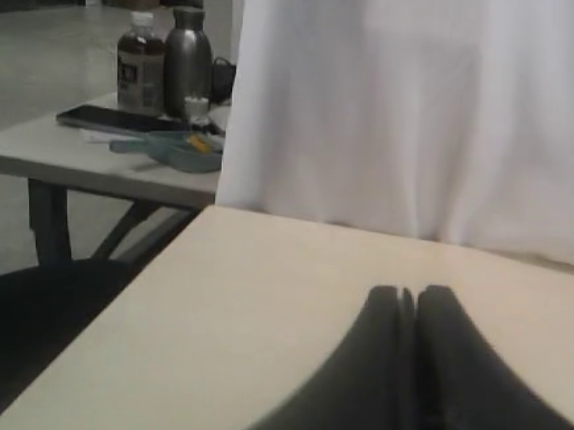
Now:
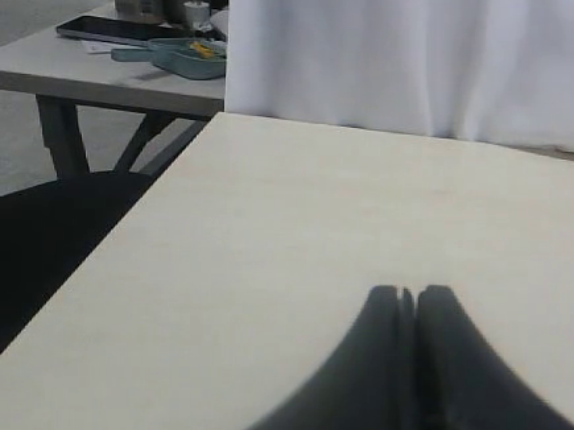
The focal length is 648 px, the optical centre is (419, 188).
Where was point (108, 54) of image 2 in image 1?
[106, 145]
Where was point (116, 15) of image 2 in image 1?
[117, 105]
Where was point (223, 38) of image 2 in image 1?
[220, 134]
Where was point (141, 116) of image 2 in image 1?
[129, 205]
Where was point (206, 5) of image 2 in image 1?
[205, 101]
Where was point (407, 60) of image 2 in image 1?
[397, 165]
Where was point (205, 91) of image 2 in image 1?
[198, 184]
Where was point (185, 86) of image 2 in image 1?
[179, 178]
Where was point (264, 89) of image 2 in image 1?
[257, 185]
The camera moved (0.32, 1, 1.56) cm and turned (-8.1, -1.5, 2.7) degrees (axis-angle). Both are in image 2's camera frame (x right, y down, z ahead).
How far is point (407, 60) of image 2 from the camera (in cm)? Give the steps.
In image 1: (397, 165)
Lens distortion: small
With the camera's turn undone = (397, 165) rotated by (8.1, 1.5, -2.7) degrees = (411, 73)
Disparity in y = 73 - 60 = 13 px
Pixels from centre = 73 - 188 = -115 px
Depth = (focal length · move down - pixels from centre · move ahead) / disparity = (648 · 1 - (-115) · 1.56) / 13 = (648 - (-179.4)) / 13 = 827.4 / 13 = 63.6 cm
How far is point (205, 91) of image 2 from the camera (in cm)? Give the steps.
In image 1: (198, 184)
Lens distortion: small
With the camera's turn undone = (198, 184) rotated by (8.1, 1.5, -2.7) degrees = (213, 102)
Disparity in y = 102 - 91 = 11 px
Pixels from centre = 102 - 188 = -86 px
Depth = (focal length · move down - pixels from centre · move ahead) / disparity = (648 · 1 - (-86) · 1.56) / 11 = (648 - (-134.16)) / 11 = 782.16 / 11 = 71.1 cm
